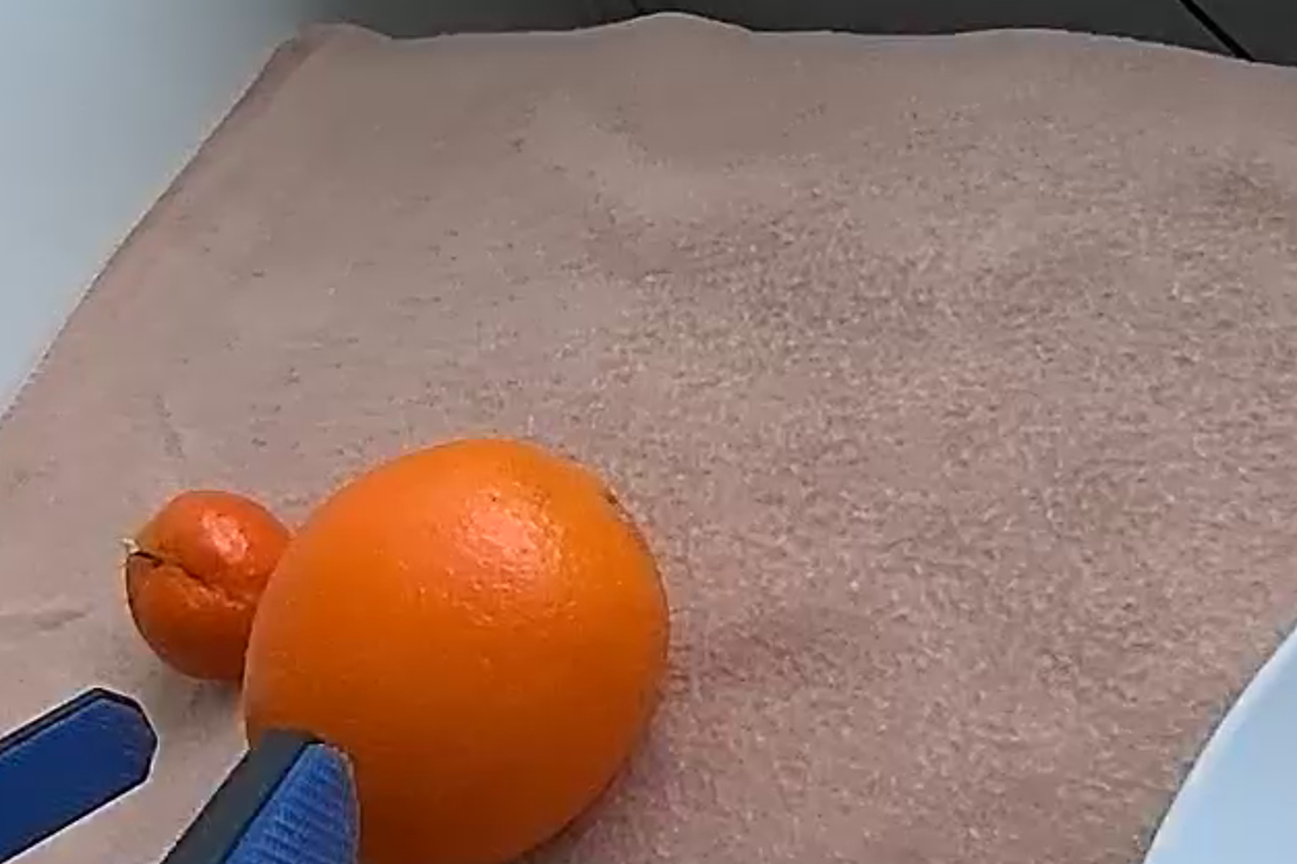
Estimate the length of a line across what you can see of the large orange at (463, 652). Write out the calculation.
Physical size: about 6.3 cm
Edges: (329, 495), (591, 800)
Apparent size = sqrt((591 - 329)^2 + (800 - 495)^2) = 402 px
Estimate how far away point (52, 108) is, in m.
0.345
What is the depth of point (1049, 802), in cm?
17.9
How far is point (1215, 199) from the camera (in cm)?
22.9
